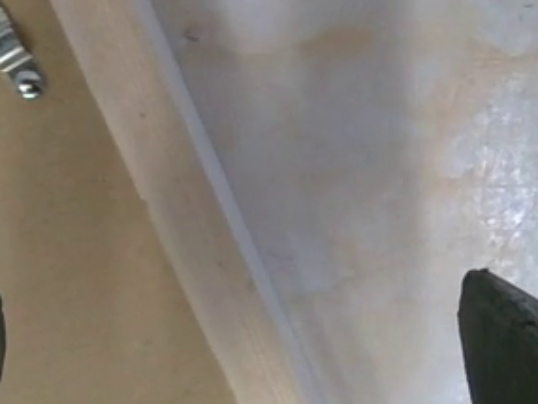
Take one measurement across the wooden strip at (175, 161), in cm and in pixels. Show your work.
Real span ≈ 1.9 cm
Endpoints: (135, 180), (210, 146)
Span in pixels = √((210 − 135)² + (180 − 146)²) = 82 px
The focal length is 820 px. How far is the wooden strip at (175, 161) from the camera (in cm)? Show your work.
Depth = focal length × real span ÷ span in pixels = 820 × 1.9 ÷ 82 = 19.0 cm
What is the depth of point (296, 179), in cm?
18.8
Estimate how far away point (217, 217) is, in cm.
18.6
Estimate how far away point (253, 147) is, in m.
0.19
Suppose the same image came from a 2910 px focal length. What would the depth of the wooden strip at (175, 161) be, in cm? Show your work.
Depth = focal length × real span ÷ span in pixels = 2910 × 1.9 ÷ 82 = 67.4 cm
